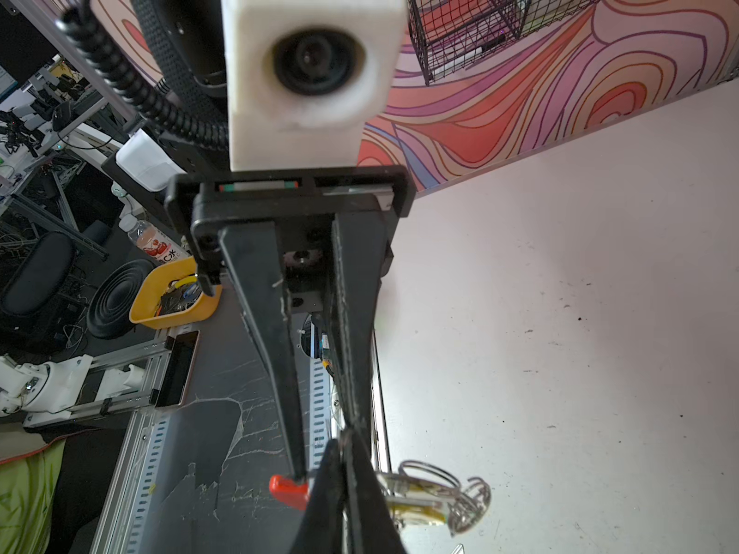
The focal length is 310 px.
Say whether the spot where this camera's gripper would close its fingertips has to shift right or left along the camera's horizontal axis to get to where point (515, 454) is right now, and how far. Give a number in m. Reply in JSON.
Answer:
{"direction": "right", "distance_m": 0.195}

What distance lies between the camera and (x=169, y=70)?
126 millimetres

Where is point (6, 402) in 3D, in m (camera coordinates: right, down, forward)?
(-0.827, 0.269, 0.627)

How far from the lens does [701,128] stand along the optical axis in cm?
57.0

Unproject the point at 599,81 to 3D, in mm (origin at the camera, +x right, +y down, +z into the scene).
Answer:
(427, -343, 629)

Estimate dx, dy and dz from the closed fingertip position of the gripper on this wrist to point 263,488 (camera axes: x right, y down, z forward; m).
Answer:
(-0.161, 0.269, 0.393)

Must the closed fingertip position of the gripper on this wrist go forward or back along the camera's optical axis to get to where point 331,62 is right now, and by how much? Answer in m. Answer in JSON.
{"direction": "back", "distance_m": 0.028}

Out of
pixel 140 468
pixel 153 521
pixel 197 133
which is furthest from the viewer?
pixel 140 468

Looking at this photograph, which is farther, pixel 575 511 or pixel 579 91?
pixel 579 91

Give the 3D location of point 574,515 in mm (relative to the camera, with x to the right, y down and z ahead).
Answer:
(229, 252, 377)

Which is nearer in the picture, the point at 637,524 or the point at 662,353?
the point at 637,524

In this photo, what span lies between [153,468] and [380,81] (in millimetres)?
765

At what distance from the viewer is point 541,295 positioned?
0.51 metres

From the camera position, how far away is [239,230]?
108 millimetres

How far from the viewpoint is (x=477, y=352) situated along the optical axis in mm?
497

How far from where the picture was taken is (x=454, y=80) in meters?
0.59

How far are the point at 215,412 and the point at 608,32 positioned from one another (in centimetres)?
95.0

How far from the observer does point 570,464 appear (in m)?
0.40

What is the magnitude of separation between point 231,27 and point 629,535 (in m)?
0.52

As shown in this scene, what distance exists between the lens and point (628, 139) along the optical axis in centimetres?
60.4

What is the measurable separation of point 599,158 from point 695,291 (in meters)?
0.26

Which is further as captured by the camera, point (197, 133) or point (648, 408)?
point (648, 408)

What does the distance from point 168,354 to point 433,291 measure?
0.62 metres

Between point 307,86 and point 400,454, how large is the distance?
48.4 centimetres

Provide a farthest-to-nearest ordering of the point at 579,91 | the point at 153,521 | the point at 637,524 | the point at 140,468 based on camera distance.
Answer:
the point at 579,91, the point at 140,468, the point at 153,521, the point at 637,524

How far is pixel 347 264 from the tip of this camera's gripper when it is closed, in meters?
0.06

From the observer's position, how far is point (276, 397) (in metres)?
0.10
